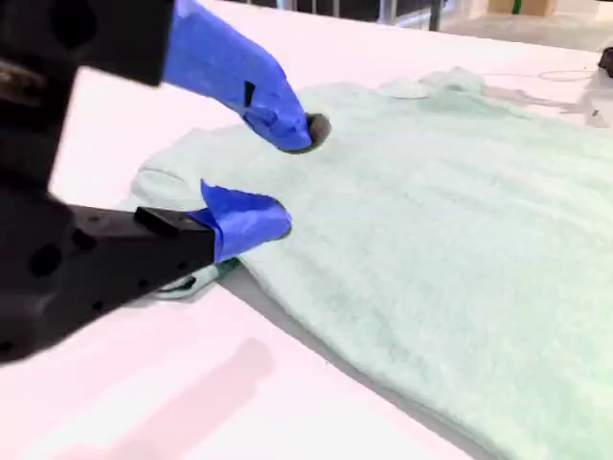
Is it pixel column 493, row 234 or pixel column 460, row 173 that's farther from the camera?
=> Pixel column 460, row 173
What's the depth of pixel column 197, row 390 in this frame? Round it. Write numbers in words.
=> Thirteen centimetres
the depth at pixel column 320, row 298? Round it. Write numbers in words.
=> Fifteen centimetres
